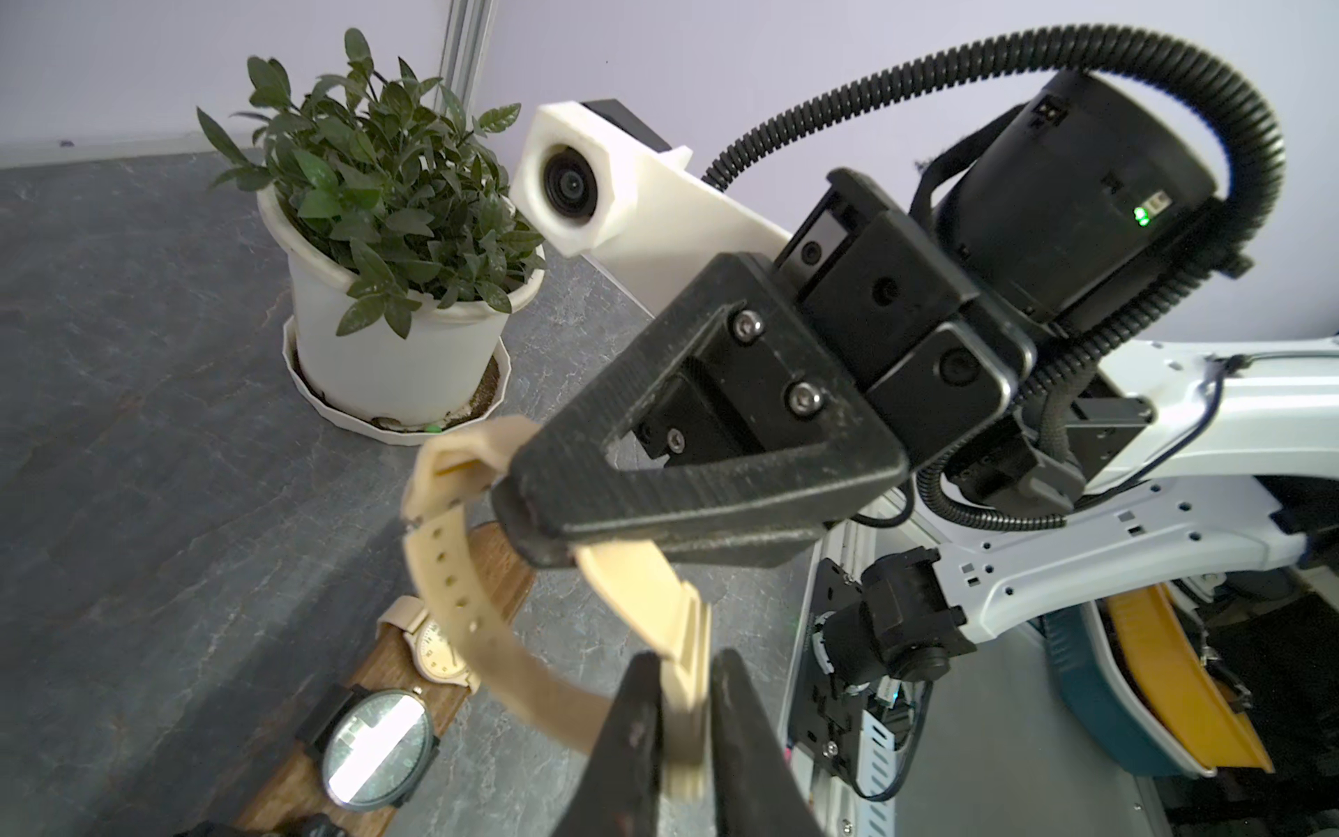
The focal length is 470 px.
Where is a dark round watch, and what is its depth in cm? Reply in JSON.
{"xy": [365, 734], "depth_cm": 19.3}
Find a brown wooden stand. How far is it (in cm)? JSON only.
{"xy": [290, 797], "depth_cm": 17.9}
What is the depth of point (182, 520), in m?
0.28
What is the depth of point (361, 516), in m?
0.33
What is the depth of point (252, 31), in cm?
45.0
